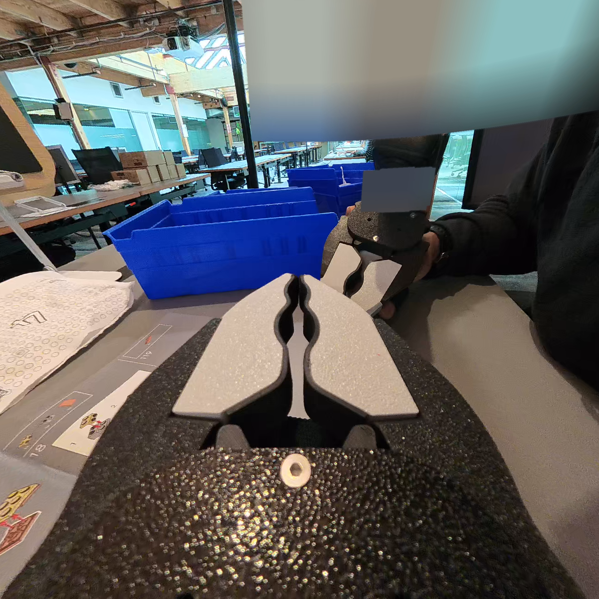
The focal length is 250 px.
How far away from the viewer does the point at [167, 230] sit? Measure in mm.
About 300 mm from the camera.
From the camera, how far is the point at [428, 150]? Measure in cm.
About 16.6 cm.
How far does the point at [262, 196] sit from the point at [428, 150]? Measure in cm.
37.2 cm or so.
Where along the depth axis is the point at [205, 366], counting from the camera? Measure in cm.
Looks like 7.5 cm.
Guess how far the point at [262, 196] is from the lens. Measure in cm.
Somewhere near 48.7 cm.
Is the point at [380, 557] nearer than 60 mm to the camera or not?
Yes.
